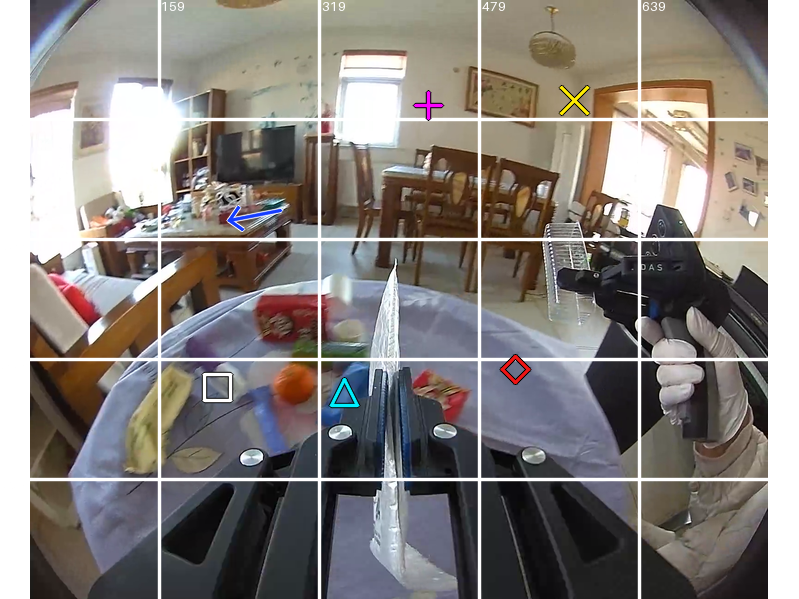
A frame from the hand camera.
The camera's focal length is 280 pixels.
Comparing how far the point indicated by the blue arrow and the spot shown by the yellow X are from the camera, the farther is the spot shown by the yellow X.
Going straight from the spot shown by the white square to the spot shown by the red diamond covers 32.9 cm.
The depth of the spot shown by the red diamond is 30.7 cm.
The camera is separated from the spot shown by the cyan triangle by 23.8 cm.
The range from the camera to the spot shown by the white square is 24.7 cm.
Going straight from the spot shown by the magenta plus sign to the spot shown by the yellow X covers 206.9 cm.
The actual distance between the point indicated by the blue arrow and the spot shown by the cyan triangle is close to 190.8 cm.
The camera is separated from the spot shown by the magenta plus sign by 285.2 cm.
